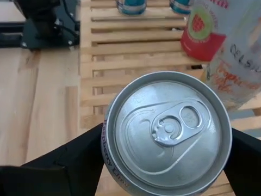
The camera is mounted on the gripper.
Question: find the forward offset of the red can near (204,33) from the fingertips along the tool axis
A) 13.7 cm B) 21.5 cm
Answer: A) 13.7 cm

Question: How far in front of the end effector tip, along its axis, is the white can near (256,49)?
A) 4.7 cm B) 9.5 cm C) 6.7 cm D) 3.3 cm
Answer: D) 3.3 cm

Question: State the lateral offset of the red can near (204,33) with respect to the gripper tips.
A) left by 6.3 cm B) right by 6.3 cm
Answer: B) right by 6.3 cm

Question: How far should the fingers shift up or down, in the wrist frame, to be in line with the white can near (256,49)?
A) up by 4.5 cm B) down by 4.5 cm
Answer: A) up by 4.5 cm

